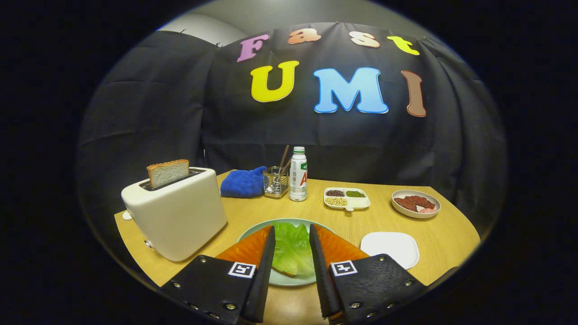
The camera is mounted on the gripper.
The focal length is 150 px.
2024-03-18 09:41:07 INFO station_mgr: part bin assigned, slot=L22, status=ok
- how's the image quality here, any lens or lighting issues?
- It's a fisheye view with black corners and strong distortion, fairly dim around the dark backdrop but clear enough to make out the table.
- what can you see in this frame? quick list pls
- A white toaster with bread, a blue cloth, a utensil holder, a bottle, a divided tray of food bits, a bowl of reddish food, a small white dish, a green plate with lettuce, and colourful letters on a dark curtain.
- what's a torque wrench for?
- It tightens a bolt or nut to a specific torque so it's neither too loose nor over-tightened.
- depth from camera for the point at (399, 94)
Reply in plain English.
- From where the picture was taken, the point at (399, 94) is about 46.2 cm away.
- How far away does the point at (193, 245) sit from the point where this was shot? Reply in plain English.
- The camera depth at the point at (193, 245) is 19.1 cm.
- Say which is more distant from the camera: the single toaster at (176, 212) or the point at (354, 182). Reply in plain English.
- Between the single toaster at (176, 212) and the point at (354, 182), the greater distance from the camera belongs to the point at (354, 182).
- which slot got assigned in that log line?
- The assigned slot is L22.
- Let me know the depth of the point at (187, 186). Reply in plain English.
- From the viewpoint of this photo, the point at (187, 186) is 20.6 cm away.
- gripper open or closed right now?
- It's open, with a gap between the two fingers.
